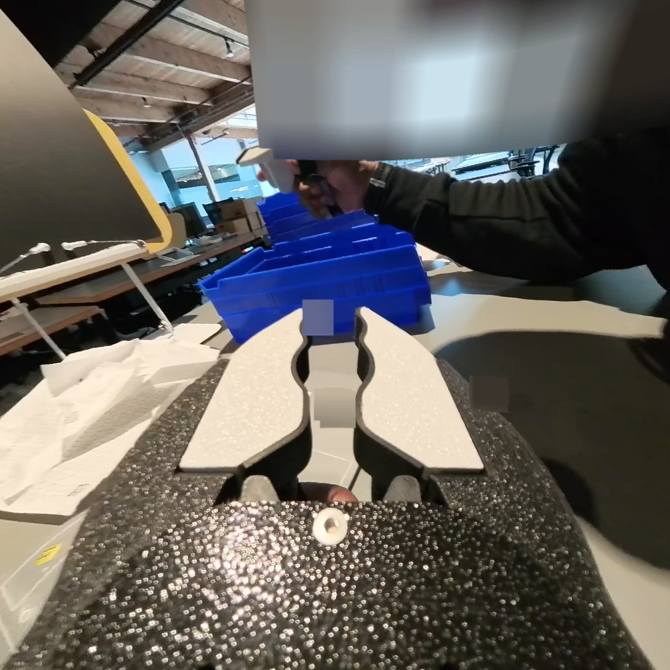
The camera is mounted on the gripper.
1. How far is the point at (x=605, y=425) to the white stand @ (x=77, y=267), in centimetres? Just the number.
61.0
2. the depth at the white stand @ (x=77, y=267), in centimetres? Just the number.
40.3
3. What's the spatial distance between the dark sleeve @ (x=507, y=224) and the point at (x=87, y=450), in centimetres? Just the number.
52.4
